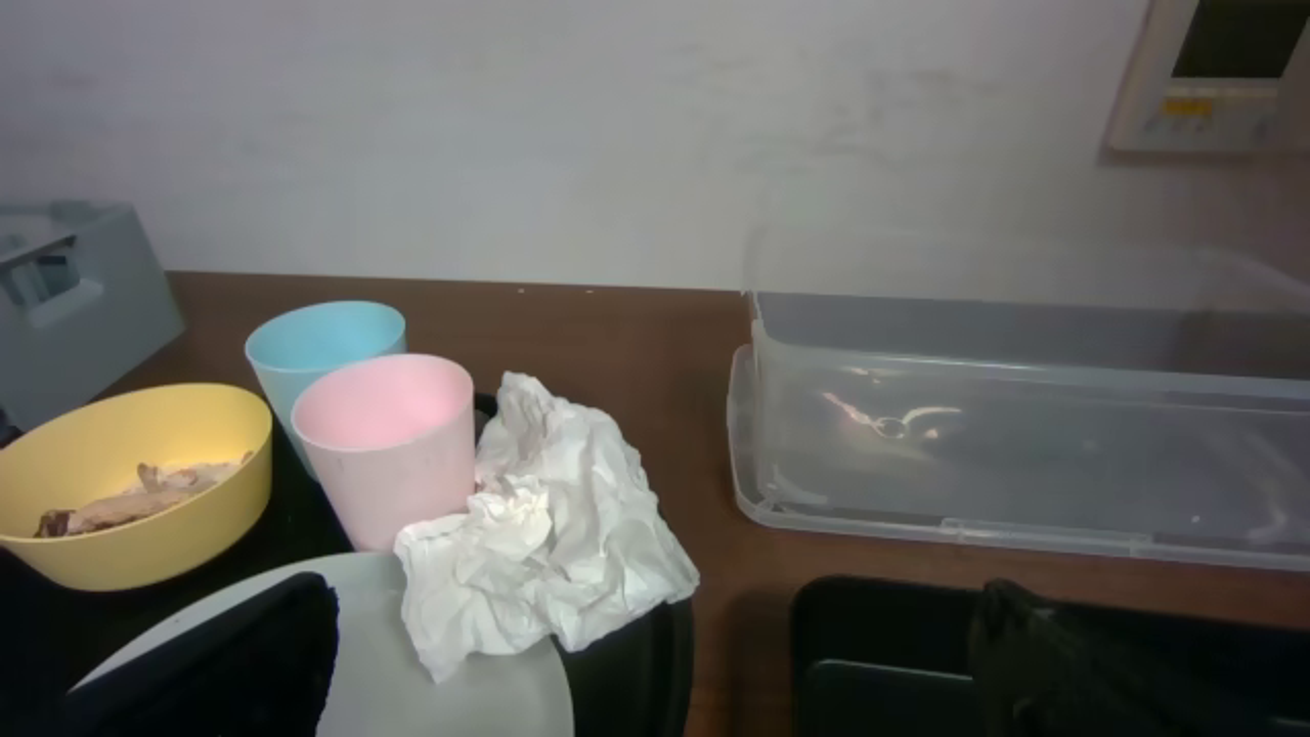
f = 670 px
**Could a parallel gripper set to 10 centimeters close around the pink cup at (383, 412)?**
yes

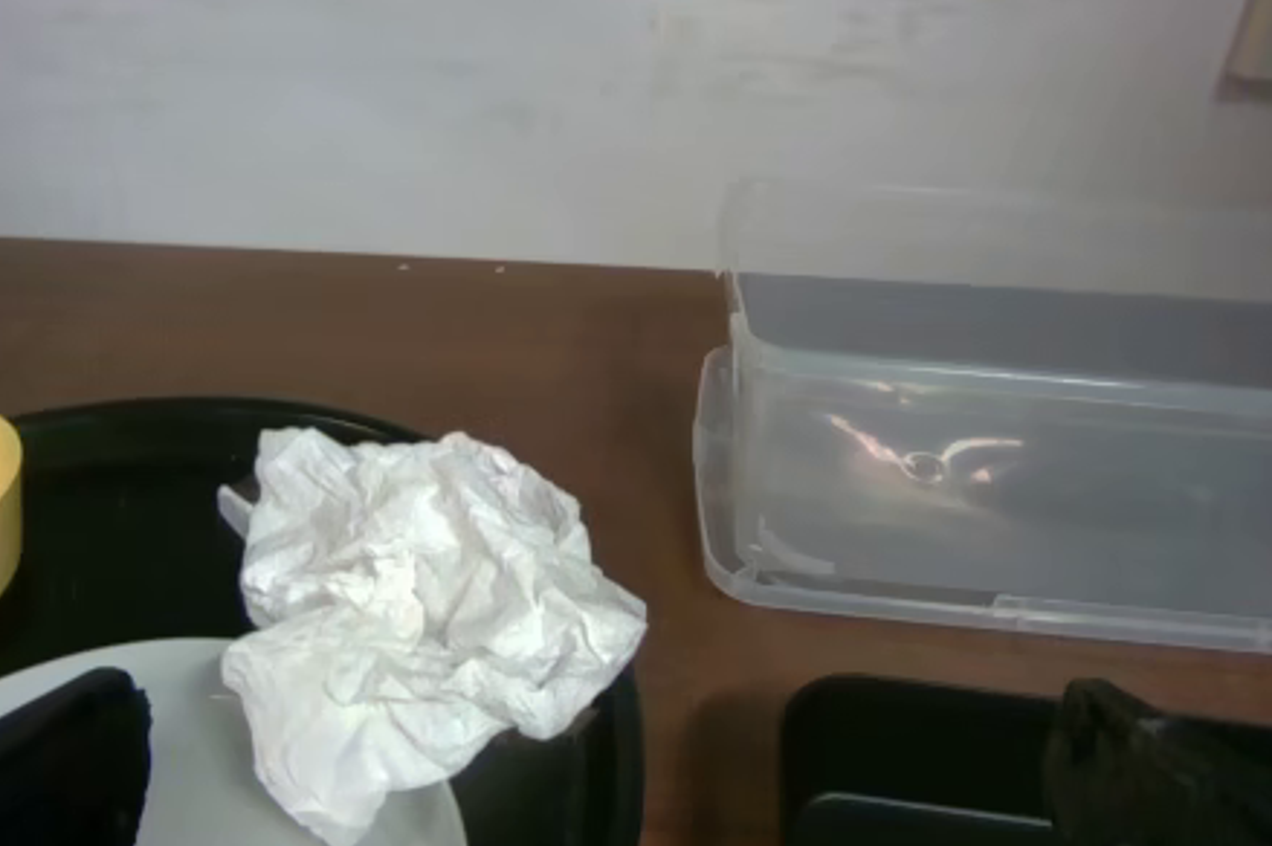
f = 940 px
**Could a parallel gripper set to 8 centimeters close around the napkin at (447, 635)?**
no

